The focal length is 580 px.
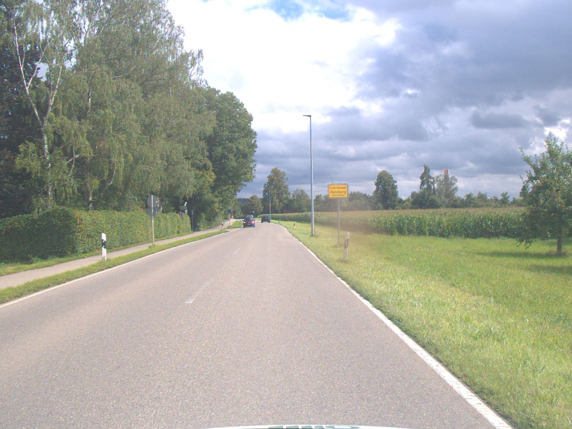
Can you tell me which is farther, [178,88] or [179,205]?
[179,205]

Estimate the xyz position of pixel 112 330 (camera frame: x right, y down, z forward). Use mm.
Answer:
(-2298, 1461, 7634)

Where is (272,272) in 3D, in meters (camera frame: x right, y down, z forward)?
(-0.34, 1.43, 14.89)

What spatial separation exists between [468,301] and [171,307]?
18.5ft

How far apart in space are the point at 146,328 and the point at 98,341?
0.86 metres

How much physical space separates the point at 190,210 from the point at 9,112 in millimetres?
41739

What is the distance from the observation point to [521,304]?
10652 mm

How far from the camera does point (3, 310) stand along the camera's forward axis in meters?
9.37

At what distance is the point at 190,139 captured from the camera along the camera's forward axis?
61.4m

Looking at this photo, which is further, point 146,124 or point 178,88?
point 178,88

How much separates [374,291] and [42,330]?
594cm

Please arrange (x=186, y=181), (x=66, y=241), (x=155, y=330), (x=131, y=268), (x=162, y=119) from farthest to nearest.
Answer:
(x=186, y=181), (x=162, y=119), (x=66, y=241), (x=131, y=268), (x=155, y=330)

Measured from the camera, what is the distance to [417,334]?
7.40 metres

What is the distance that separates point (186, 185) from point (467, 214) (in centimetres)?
3071

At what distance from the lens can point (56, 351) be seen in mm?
6486

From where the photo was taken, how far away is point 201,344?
6.83 m

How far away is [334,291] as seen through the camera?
1172 centimetres

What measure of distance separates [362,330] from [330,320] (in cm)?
80

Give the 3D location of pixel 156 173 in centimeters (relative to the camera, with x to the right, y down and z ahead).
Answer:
(-935, -283, 4144)

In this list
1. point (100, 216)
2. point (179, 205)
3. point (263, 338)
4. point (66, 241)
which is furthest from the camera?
point (179, 205)

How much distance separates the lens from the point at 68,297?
10841 mm

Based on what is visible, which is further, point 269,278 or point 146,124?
point 146,124

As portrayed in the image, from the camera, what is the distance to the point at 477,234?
44089 mm
